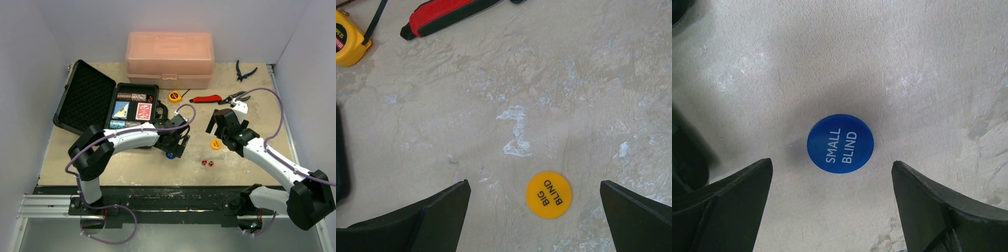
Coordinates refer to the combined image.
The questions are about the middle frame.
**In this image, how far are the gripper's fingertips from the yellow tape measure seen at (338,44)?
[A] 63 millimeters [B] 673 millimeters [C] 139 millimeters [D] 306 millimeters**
D

